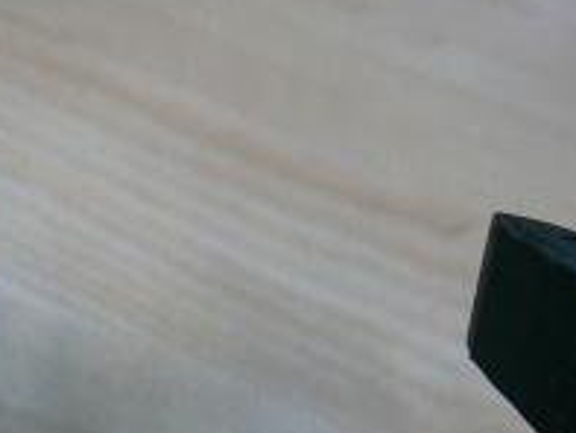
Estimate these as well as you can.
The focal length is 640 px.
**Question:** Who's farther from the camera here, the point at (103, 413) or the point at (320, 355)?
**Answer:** The point at (320, 355)

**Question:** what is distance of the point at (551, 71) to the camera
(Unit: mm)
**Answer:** 286 mm

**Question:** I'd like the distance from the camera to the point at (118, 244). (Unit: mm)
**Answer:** 147 mm

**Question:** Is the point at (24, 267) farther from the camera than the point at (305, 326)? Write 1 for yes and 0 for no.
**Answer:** 0

